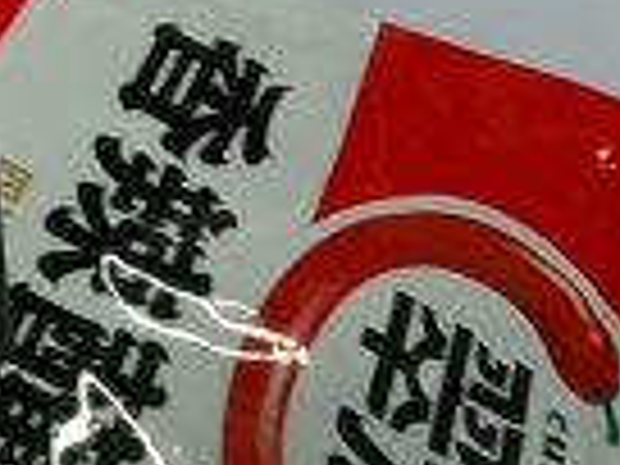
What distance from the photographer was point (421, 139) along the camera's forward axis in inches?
7.04

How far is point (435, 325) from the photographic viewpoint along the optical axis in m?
0.157

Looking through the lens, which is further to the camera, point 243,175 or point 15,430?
point 243,175

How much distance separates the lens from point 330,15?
0.190 meters

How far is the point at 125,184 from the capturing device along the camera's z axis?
157 mm

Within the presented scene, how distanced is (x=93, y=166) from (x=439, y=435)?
66 mm

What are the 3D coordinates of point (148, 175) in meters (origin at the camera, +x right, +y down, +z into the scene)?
(-0.026, -0.009, 0.159)

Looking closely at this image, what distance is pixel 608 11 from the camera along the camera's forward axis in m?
0.211

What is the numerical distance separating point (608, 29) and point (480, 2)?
0.029 m

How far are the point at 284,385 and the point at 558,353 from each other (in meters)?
0.045

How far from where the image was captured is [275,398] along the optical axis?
0.478 ft

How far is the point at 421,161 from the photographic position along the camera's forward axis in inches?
6.95

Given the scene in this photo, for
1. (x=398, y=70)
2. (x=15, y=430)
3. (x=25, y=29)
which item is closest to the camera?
(x=15, y=430)

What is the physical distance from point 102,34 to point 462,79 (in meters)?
0.068

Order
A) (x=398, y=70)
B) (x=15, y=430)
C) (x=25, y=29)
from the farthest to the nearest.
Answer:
(x=398, y=70) > (x=25, y=29) > (x=15, y=430)

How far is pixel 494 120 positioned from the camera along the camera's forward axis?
0.603ft

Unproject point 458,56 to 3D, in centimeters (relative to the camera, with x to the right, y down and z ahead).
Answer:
(2.9, -3.4, 19.1)

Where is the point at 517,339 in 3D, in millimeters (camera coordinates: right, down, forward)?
(33, 16, 159)

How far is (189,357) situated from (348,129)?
0.053 m

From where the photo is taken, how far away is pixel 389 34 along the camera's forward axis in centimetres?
19.0

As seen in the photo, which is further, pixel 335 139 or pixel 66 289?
pixel 335 139

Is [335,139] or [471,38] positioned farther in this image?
[471,38]
